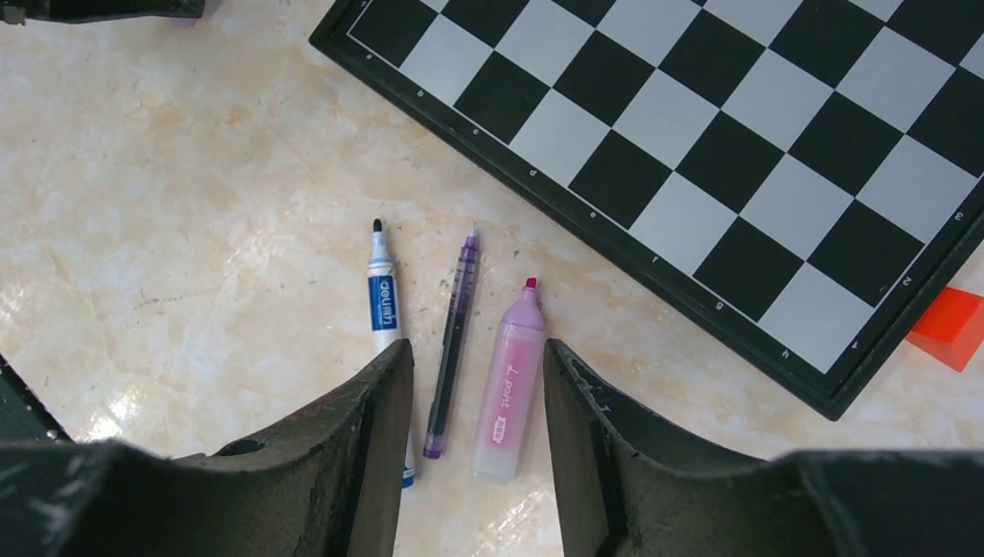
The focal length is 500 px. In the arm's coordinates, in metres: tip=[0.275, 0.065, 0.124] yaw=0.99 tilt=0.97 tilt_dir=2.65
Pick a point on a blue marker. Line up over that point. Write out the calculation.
Blue marker: pixel (384, 302)
Spot straight below the gripper: (508, 342)
Gap right in the image ≈ -0.064 m
Gap up in the image ≈ 0.020 m
Image right, in the arm's axes = (cos(yaw), sin(yaw)) = (cos(0.99), sin(0.99)) = (0.549, 0.836)
Image up, in the arm's axes = (-sin(yaw), cos(yaw)) = (-0.836, 0.549)
Move = gap right · image right + gap up · image up = -0.064 · (0.549, 0.836) + 0.020 · (-0.836, 0.549) = (-0.052, -0.043) m
Target = tip + move = (0.275, 0.065) + (-0.052, -0.043) = (0.223, 0.022) m
Distance to move = √((-0.052)² + (-0.043)²) = 0.067 m
Lined up before moving (within 0.02 m)? 0.067 ≥ 0.02, so no
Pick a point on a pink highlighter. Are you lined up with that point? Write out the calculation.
Pink highlighter: pixel (518, 354)
Spot straight below the gripper: (508, 342)
Gap right in the image ≈ 0.005 m
Gap up in the image ≈ -0.005 m
Image right, in the arm's axes = (cos(yaw), sin(yaw)) = (cos(0.99), sin(0.99)) = (0.549, 0.836)
Image up, in the arm's axes = (-sin(yaw), cos(yaw)) = (-0.836, 0.549)
Move = gap right · image right + gap up · image up = 0.005 · (0.549, 0.836) + (-0.005) · (-0.836, 0.549) = (0.007, 0.001) m
Target = tip + move = (0.275, 0.065) + (0.007, 0.001) = (0.282, 0.066) m
Distance to move = √(0.007² + 0.001²) = 0.007 m
Lined up (within 0.02 m)? 0.007 < 0.02, so yes
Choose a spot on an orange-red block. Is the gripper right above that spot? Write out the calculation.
Orange-red block: pixel (948, 331)
Spot straight below the gripper: (508, 342)
Gap right in the image ≈ 0.191 m
Gap up in the image ≈ 0.007 m
Image right, in the arm's axes = (cos(yaw), sin(yaw)) = (cos(0.99), sin(0.99)) = (0.549, 0.836)
Image up, in the arm's axes = (-sin(yaw), cos(yaw)) = (-0.836, 0.549)
Move = gap right · image right + gap up · image up = 0.191 · (0.549, 0.836) + 0.007 · (-0.836, 0.549) = (0.099, 0.164) m
Target = tip + move = (0.275, 0.065) + (0.099, 0.164) = (0.374, 0.229) m
Distance to move = √(0.099² + 0.164²) = 0.192 m
Lined up (within 0.02 m)? 0.192 ≥ 0.02, so no
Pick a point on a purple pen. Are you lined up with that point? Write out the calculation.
Purple pen: pixel (465, 273)
Spot straight below the gripper: (508, 342)
Gap right in the image ≈ -0.023 m
Gap up in the image ≈ 0.035 m
Image right, in the arm's axes = (cos(yaw), sin(yaw)) = (cos(0.99), sin(0.99)) = (0.549, 0.836)
Image up, in the arm's axes = (-sin(yaw), cos(yaw)) = (-0.836, 0.549)
Move = gap right · image right + gap up · image up = -0.023 · (0.549, 0.836) + 0.035 · (-0.836, 0.549) = (-0.042, 0.000) m
Target = tip + move = (0.275, 0.065) + (-0.042, 0.000) = (0.233, 0.065) m
Distance to move = √((-0.042)² + 0.000²) = 0.042 m
Lined up (within 0.02 m)? 0.042 ≥ 0.02, so no
